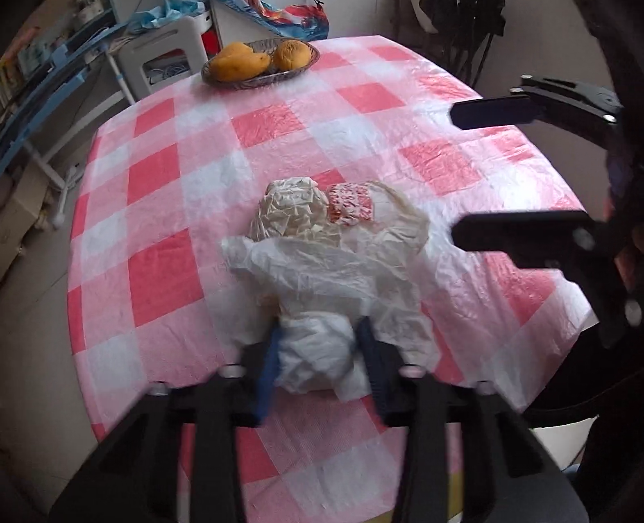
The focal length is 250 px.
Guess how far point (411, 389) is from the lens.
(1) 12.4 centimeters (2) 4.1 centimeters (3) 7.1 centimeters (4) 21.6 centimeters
(3) 7.1 centimeters
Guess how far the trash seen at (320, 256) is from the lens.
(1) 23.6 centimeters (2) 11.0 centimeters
(2) 11.0 centimeters
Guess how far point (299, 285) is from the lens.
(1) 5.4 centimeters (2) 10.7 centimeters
(2) 10.7 centimeters
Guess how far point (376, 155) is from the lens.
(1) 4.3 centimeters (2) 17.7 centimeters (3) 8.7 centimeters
(2) 17.7 centimeters
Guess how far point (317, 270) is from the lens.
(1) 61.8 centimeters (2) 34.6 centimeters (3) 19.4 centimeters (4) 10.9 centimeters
(4) 10.9 centimeters
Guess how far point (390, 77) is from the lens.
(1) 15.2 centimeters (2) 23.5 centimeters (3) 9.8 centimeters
(2) 23.5 centimeters
